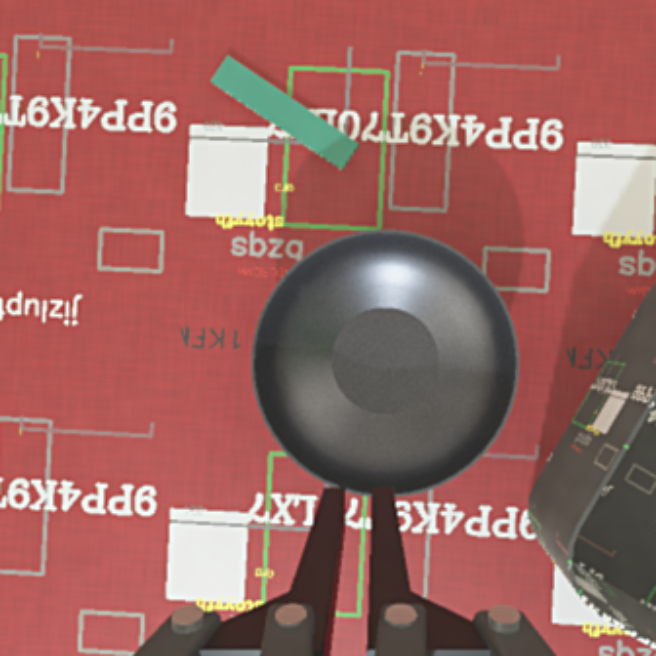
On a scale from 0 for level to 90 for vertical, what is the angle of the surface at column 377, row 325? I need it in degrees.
0
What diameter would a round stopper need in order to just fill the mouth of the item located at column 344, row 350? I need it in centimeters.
14.8
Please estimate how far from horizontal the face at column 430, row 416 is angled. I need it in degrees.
26
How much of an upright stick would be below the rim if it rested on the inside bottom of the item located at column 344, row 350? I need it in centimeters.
4.3
